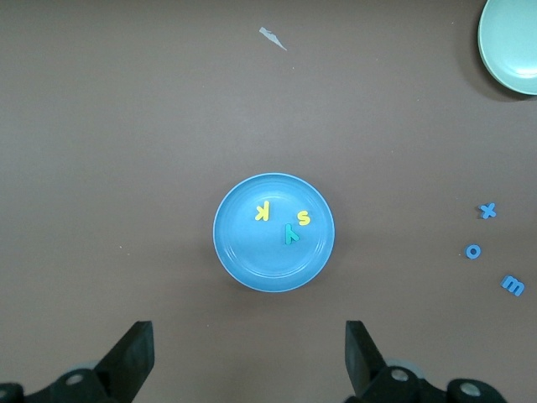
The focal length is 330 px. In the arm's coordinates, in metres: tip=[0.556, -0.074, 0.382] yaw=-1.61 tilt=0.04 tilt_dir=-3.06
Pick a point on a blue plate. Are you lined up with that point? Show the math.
Blue plate: at (273, 228)
Going straight down, the gripper lands at: (264, 214)
Offset right in the image ~ 0.014 m
Offset up in the image ~ -0.025 m
Image right, in the arm's axes = (cos(yaw), sin(yaw)) = (cos(-1.61), sin(-1.61)) = (-0.039, -0.999)
Image up, in the arm's axes = (-sin(yaw), cos(yaw)) = (0.999, -0.039)
Move = offset right * image right + offset up * image up = 0.014 * (-0.039, -0.999) + (-0.025) * (0.999, -0.039) = (-0.026, -0.013) m
Target = tip + move = (0.556, -0.074) + (-0.026, -0.013) = (0.530, -0.087) m
Distance to move = sqrt((-0.026)**2 + (-0.013)**2) = 0.029 m
Lined up (within 0.02 m)? 0.029 >= 0.02, so no
